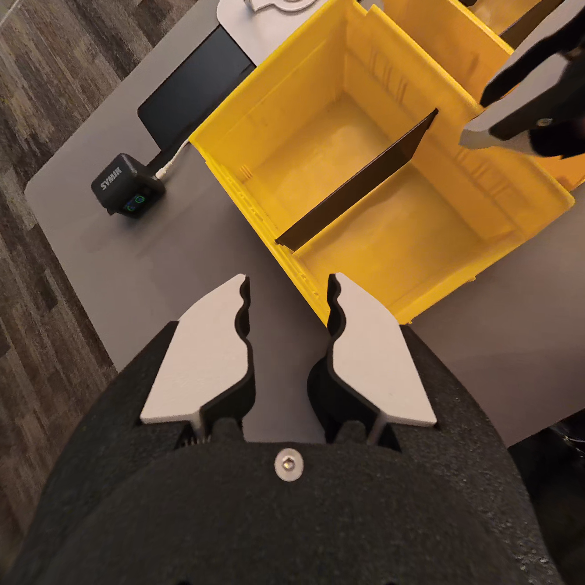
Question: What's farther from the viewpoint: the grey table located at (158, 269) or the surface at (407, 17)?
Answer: My answer is the grey table located at (158, 269).

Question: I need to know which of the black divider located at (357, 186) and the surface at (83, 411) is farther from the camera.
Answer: The surface at (83, 411) sits farther back.

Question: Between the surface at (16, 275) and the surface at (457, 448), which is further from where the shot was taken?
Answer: It would be the surface at (16, 275).

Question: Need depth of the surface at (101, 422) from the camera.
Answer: That's 6.0 centimeters.

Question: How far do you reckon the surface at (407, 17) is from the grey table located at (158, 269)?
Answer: Looks like 43.9 centimeters.

